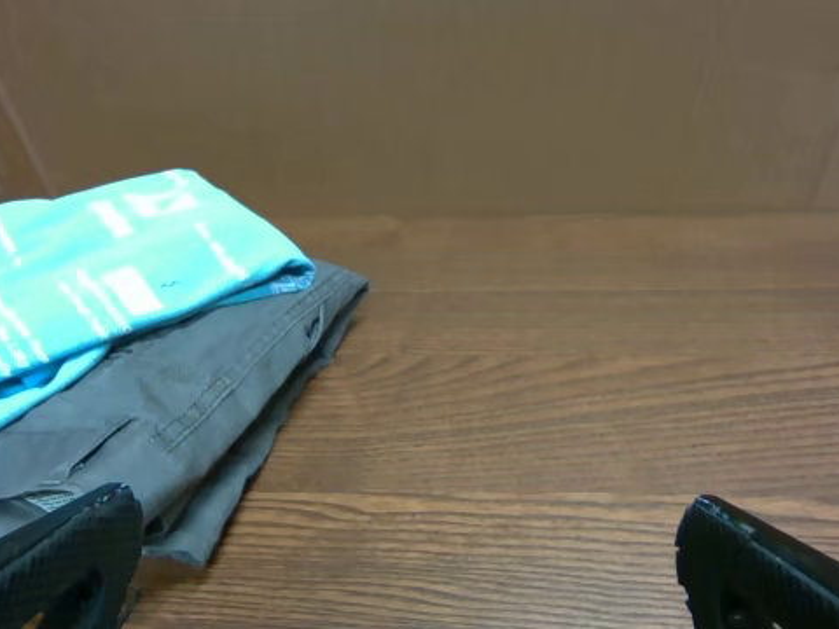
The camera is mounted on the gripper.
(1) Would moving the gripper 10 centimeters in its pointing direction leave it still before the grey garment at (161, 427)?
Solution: Yep
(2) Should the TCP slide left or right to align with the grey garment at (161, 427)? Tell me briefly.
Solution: I'm going with left.
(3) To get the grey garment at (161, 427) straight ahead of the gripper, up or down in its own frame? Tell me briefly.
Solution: It's down in the gripper's frame.
